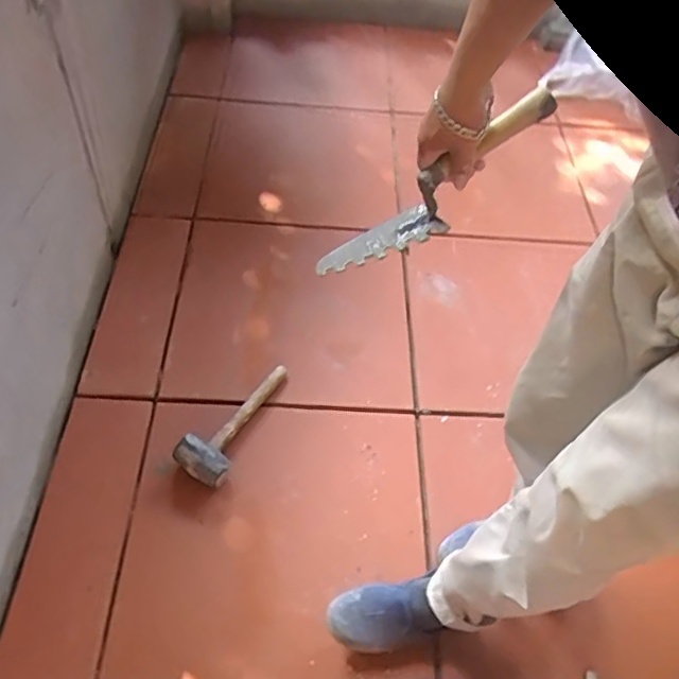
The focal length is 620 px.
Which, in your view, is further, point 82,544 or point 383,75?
point 383,75

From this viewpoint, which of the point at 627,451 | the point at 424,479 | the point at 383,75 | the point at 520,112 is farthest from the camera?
the point at 383,75

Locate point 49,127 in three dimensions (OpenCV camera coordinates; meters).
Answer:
(-0.477, -0.348, 1.016)

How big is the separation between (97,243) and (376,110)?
0.931 metres

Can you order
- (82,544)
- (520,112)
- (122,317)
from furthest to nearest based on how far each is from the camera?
(122,317) → (82,544) → (520,112)

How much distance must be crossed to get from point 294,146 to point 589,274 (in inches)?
48.62

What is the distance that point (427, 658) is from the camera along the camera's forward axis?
37.78 inches

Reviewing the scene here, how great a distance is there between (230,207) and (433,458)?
2.616ft

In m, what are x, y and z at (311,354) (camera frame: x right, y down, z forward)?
(-0.060, 0.033, 1.309)

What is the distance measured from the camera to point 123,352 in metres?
1.233

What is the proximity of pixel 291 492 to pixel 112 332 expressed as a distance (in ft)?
1.641

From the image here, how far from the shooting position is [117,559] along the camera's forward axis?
100.9 centimetres

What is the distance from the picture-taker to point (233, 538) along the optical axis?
3.409 feet

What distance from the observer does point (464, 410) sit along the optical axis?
4.060 ft

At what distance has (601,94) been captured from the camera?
6.342ft

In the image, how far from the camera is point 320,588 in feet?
3.305

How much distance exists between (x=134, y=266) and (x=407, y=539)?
816mm

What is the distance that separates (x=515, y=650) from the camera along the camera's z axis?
0.975m

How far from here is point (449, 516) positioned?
1093mm

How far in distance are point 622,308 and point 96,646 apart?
2.879 feet

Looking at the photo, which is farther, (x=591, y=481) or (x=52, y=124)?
(x=52, y=124)

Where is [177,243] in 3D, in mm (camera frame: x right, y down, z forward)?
(-374, -222, 1430)

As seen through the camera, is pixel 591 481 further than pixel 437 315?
No
